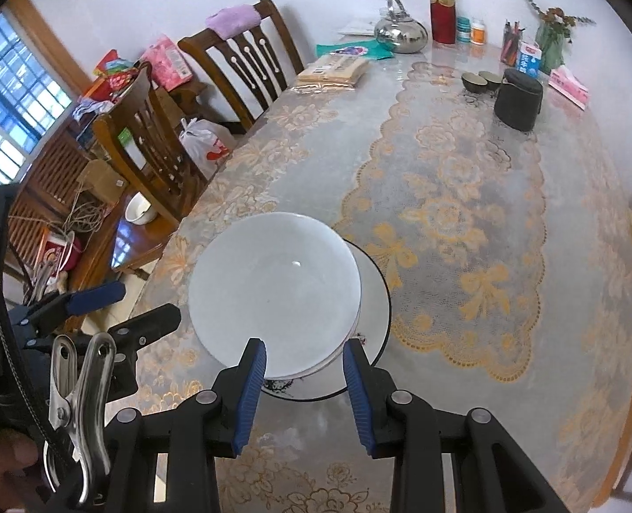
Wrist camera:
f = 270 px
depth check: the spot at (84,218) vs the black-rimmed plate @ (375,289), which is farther spot at (84,218)
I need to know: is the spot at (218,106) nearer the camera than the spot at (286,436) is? Nope.
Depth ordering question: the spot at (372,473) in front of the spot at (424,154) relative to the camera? Yep.
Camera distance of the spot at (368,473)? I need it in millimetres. 217
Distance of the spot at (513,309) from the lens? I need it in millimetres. 260
